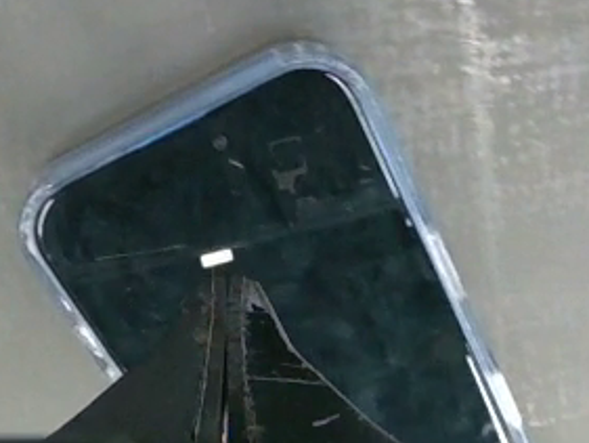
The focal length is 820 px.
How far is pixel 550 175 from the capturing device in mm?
184

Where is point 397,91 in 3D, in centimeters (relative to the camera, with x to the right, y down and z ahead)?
(2.1, -2.7, 17.0)

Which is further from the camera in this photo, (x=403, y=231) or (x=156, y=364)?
(x=403, y=231)

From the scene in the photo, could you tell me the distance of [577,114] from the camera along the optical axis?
0.587 feet

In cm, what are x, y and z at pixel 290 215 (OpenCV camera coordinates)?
(-0.1, -0.1, 16.4)

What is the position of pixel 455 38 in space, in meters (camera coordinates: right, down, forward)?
(0.032, -0.037, 0.167)

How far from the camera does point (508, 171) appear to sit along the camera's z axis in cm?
18.2

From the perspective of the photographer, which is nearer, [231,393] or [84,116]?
[231,393]

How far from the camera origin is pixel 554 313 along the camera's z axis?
0.20 meters

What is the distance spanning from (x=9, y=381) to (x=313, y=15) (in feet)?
0.34

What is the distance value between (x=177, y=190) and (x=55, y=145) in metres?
0.03

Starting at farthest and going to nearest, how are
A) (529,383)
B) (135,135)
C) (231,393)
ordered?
1. (529,383)
2. (135,135)
3. (231,393)

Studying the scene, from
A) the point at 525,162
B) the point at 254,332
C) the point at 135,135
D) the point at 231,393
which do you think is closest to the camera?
the point at 231,393

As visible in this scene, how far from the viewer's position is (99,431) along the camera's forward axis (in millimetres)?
81

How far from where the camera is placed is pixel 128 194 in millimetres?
157

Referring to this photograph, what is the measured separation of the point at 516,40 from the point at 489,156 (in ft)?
0.08

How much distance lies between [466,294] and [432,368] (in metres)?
0.02

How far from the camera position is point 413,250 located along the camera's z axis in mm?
173

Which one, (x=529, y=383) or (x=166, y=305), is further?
(x=529, y=383)

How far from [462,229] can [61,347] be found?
0.09 metres

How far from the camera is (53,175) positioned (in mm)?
156

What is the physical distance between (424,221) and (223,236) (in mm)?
41

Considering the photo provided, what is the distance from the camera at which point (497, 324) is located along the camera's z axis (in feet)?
0.65
